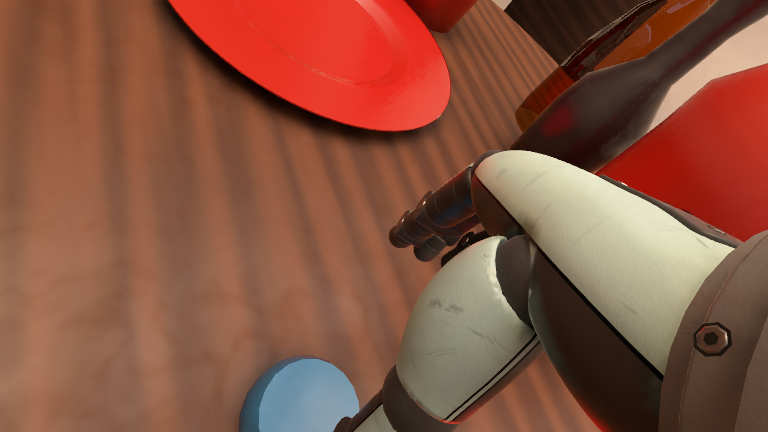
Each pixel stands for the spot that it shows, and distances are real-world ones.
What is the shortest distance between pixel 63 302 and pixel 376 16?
0.488 m

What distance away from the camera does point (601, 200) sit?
0.260ft

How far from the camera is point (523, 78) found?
0.733 meters

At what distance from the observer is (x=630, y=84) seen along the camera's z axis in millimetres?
433

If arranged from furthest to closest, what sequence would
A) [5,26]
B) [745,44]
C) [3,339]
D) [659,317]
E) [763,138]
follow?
1. [745,44]
2. [5,26]
3. [763,138]
4. [3,339]
5. [659,317]

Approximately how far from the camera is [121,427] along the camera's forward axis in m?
0.197

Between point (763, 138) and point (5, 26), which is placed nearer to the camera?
point (763, 138)

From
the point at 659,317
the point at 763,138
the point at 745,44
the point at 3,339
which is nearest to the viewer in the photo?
the point at 659,317

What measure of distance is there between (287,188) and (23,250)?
16.5 cm

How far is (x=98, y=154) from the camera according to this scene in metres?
0.261

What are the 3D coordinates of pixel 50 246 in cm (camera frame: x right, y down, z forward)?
(-18.4, 1.7, 22.1)

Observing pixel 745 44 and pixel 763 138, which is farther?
pixel 745 44

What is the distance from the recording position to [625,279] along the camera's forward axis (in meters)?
0.062

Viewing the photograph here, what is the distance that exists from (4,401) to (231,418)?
10.0 centimetres

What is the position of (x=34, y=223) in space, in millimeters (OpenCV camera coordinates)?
(-195, 4, 223)

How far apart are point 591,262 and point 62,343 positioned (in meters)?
0.245

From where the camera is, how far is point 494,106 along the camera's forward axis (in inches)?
23.92

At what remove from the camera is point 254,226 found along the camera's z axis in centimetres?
29.2

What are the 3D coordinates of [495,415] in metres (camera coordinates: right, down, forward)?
(0.087, 0.156, 0.313)

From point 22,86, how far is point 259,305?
209mm

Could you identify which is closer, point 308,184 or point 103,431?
point 103,431

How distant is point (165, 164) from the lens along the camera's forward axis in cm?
28.2

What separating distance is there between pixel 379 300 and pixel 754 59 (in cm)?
395.1
